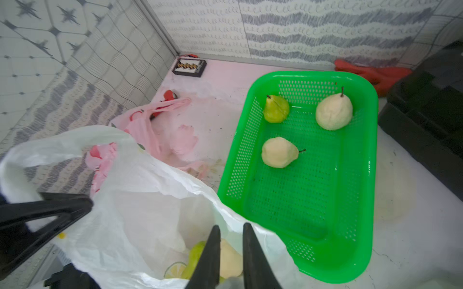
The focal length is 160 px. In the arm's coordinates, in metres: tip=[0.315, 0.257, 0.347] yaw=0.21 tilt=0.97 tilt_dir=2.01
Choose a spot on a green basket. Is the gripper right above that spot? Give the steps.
Green basket: at (311, 201)
Spot straight below the gripper: (274, 231)
Gap right in the picture ≈ 0.087 m
Gap up in the picture ≈ 0.057 m
Picture right, in the arm's axes = (cos(yaw), sin(yaw)) = (cos(0.21), sin(0.21)) = (0.978, 0.208)
Picture up, in the arm's axes = (-sin(yaw), cos(yaw)) = (-0.208, 0.978)
Move = gap right × picture right + gap up × picture up = 0.087 × (0.978, 0.208) + 0.057 × (-0.208, 0.978) = (0.073, 0.074) m
Target = tip + move = (0.315, 0.257) + (0.073, 0.074) = (0.388, 0.331) m
Length of the move = √(0.073² + 0.074²) = 0.104 m
Lined up (within 0.02 m)? 0.104 ≥ 0.02, so no
